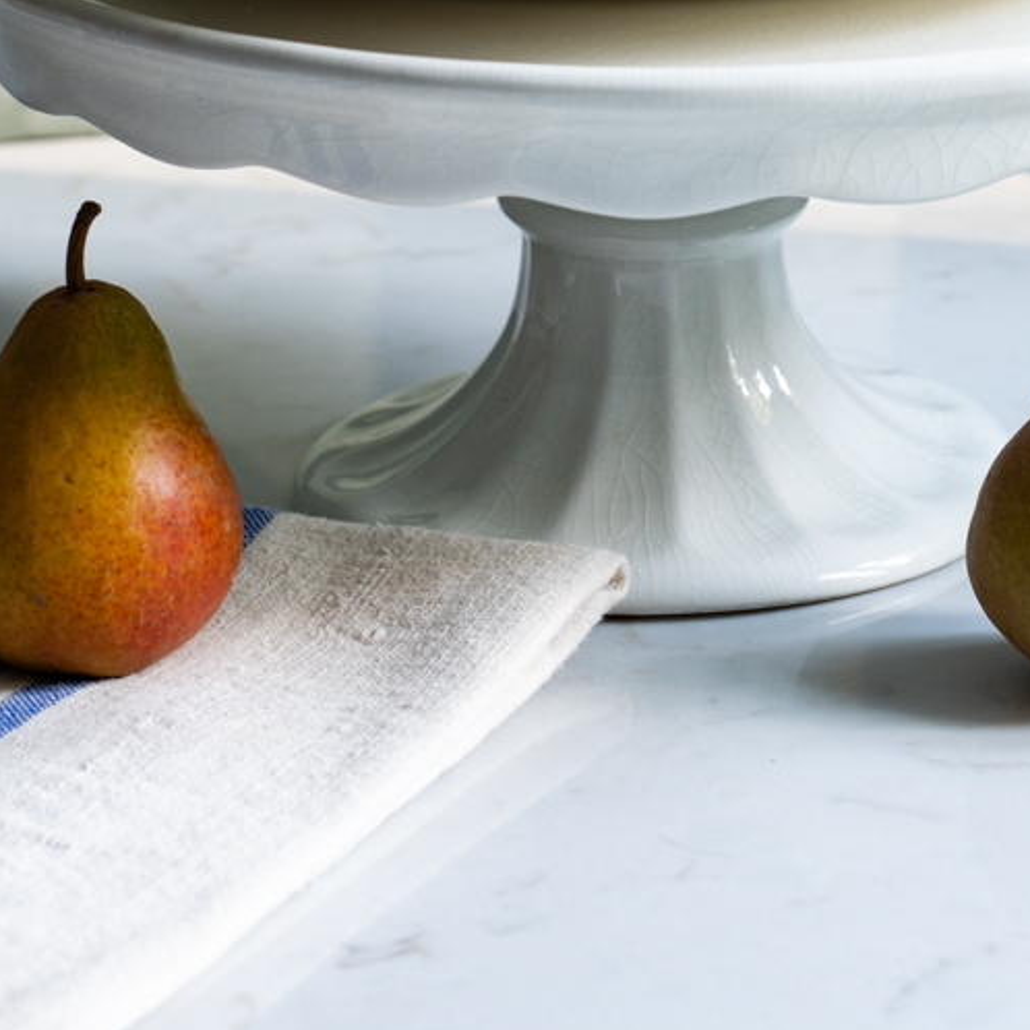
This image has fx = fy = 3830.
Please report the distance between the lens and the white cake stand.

63.9 centimeters

